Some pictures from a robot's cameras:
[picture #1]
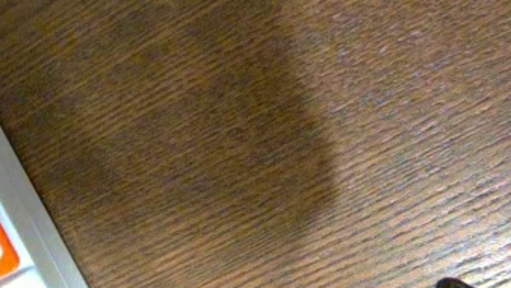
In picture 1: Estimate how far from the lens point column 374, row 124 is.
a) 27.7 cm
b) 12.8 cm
b)
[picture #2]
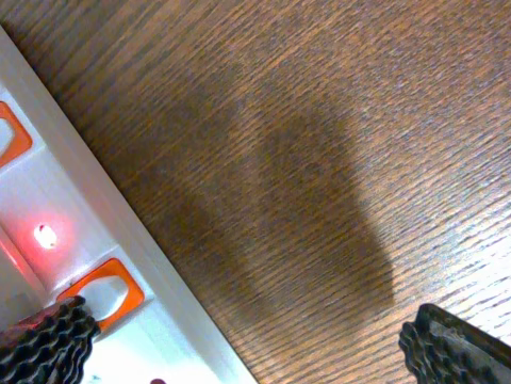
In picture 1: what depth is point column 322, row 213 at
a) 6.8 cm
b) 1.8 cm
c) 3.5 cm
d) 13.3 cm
d)
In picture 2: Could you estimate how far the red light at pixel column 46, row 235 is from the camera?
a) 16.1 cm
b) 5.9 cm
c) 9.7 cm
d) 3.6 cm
c)
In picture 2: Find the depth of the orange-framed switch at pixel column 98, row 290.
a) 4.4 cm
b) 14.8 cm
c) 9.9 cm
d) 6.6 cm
c)
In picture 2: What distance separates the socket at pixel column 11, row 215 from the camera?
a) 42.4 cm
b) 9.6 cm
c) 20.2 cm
b)
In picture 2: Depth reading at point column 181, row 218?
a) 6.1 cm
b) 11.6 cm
b)
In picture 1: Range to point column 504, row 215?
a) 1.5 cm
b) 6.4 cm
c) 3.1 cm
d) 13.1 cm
d)
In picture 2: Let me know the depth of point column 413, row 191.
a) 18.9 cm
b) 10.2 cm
b)
